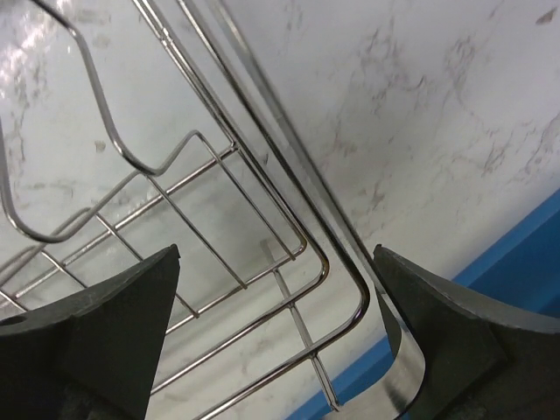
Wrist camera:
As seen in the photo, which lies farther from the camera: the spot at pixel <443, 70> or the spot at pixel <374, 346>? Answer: spot at pixel <374, 346>
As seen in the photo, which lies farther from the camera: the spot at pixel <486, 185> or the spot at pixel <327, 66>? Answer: spot at pixel <486, 185>
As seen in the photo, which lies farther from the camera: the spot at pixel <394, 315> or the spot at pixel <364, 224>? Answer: spot at pixel <364, 224>
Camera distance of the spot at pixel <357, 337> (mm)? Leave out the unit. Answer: 241
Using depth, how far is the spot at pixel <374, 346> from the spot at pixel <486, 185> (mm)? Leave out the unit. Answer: 134
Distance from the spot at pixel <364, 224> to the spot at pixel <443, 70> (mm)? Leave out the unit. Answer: 96
